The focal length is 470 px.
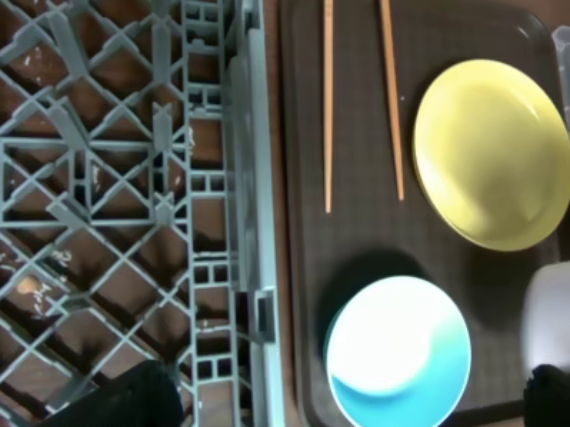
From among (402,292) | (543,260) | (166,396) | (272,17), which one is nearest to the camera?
(166,396)

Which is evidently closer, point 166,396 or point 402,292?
point 166,396

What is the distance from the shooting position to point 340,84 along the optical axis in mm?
404

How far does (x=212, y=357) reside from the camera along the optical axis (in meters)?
0.33

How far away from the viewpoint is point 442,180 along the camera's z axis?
41.3cm

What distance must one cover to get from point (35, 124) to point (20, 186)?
0.05 meters

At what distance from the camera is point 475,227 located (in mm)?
415

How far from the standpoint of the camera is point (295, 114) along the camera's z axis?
0.39 m

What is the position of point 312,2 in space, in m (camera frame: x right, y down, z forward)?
(0.025, -0.185, 0.409)

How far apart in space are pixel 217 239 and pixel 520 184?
29.8cm

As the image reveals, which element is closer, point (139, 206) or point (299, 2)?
point (139, 206)

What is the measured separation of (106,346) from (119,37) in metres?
0.21

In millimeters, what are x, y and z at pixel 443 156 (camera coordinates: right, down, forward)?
(148, -53, 417)

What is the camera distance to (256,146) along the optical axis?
279mm

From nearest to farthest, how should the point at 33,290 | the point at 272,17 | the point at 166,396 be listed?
the point at 166,396, the point at 33,290, the point at 272,17

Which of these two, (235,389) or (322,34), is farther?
(322,34)

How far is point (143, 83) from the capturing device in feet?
1.17

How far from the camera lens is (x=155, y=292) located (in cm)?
34.0

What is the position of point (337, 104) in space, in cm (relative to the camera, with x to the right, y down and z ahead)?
(4.7, -9.4, 40.1)

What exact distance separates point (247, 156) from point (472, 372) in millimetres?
277

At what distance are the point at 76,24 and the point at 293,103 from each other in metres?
0.16

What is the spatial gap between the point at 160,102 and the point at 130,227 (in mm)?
95

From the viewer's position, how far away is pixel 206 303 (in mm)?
346
